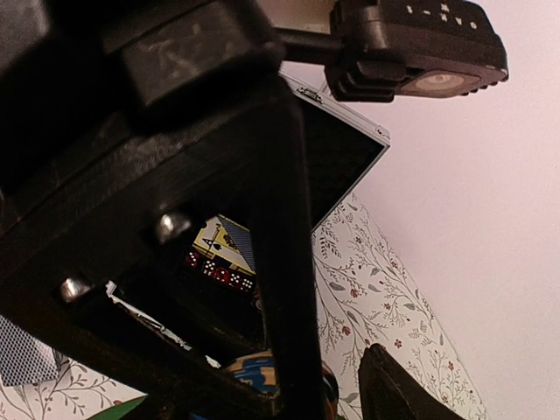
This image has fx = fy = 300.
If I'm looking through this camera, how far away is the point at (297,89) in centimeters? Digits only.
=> 28.1
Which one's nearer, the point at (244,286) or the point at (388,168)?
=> point at (244,286)
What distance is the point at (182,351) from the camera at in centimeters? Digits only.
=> 5.8
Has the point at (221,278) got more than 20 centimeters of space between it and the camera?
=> Yep.
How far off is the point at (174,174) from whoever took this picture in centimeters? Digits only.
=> 3.7
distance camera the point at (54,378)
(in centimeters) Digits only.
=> 19.4
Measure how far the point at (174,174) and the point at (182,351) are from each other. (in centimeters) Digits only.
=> 4.2
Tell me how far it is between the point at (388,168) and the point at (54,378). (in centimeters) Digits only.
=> 64.7
